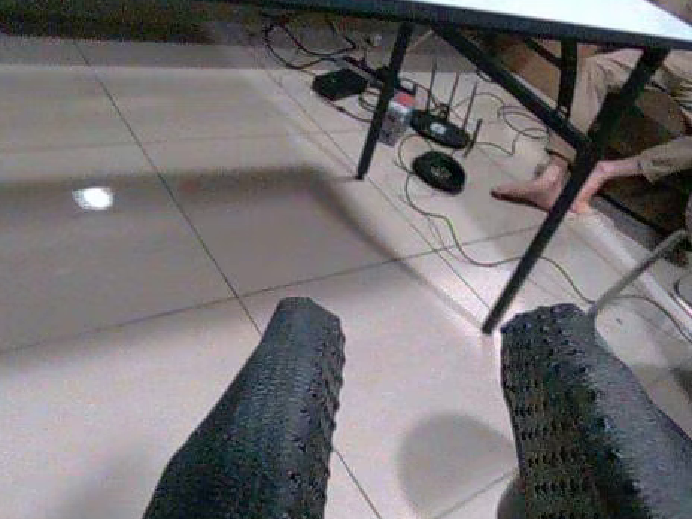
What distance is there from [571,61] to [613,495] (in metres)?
1.002

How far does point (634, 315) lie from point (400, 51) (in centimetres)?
85.8

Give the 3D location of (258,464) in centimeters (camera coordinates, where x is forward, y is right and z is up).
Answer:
(6.3, -0.9, -2.1)

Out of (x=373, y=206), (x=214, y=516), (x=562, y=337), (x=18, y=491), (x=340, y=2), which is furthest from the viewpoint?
(x=373, y=206)

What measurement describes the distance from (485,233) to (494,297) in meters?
0.243

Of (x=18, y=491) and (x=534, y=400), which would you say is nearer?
(x=534, y=400)

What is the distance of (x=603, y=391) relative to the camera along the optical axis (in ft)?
0.232

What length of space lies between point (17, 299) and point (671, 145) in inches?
63.04

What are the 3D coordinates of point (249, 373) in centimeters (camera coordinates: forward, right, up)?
(7.7, -1.2, -1.4)

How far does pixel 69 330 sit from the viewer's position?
3.352ft

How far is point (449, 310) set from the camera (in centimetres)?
129.2

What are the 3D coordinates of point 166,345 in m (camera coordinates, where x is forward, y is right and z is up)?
(1.045, -0.305, -0.147)

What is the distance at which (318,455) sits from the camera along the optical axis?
7.2 centimetres

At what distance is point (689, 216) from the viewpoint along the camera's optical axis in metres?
1.128

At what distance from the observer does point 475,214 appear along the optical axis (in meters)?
1.608

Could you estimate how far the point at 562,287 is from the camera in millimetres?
1470

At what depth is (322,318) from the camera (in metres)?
0.092

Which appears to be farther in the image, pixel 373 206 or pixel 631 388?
pixel 373 206

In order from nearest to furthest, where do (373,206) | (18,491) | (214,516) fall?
(214,516) → (18,491) → (373,206)

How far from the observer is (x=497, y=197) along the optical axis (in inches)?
67.19

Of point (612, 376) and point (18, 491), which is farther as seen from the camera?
point (18, 491)

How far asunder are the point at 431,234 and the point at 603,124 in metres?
0.589

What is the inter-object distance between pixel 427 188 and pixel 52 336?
3.269ft
